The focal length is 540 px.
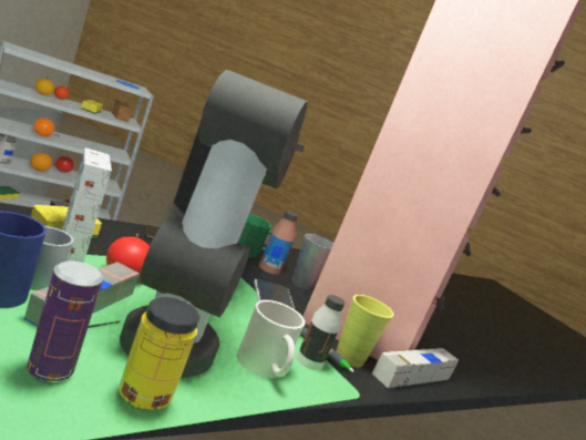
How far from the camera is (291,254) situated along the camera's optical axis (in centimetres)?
139.3

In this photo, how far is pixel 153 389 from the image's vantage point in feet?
2.047

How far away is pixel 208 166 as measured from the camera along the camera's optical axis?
0.706m

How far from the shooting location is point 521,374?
3.940 ft

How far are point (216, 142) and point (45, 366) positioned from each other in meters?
0.333

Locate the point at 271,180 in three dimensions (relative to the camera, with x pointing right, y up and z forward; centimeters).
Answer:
(-3.5, 6.6, 89.7)

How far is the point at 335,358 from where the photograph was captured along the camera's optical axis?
2.999 feet

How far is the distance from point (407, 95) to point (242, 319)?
0.476 metres

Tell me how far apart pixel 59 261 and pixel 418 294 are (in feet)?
1.939

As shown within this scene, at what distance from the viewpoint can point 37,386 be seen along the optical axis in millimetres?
608

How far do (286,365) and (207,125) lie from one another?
0.344 m

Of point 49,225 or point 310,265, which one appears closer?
point 49,225

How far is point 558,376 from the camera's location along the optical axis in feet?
4.195

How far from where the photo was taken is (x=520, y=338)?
144.2 centimetres

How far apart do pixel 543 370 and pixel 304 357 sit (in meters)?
0.710

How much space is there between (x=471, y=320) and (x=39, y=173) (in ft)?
5.806

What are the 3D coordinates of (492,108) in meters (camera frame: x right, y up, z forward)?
(0.324, 0.182, 0.883)

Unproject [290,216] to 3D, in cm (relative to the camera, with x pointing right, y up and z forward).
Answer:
(-0.5, 0.7, 118.8)

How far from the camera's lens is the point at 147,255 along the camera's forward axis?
69.4 cm
